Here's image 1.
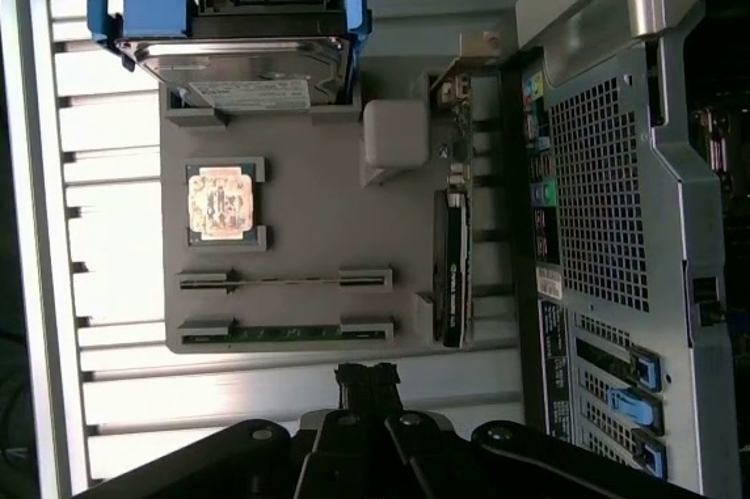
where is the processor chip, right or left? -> left
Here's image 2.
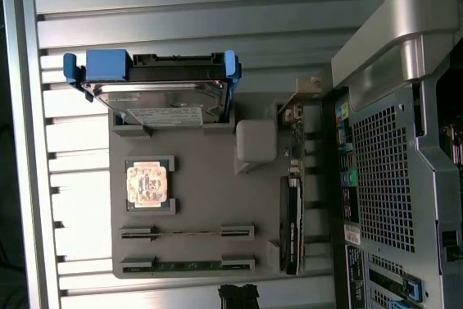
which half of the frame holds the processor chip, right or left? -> left
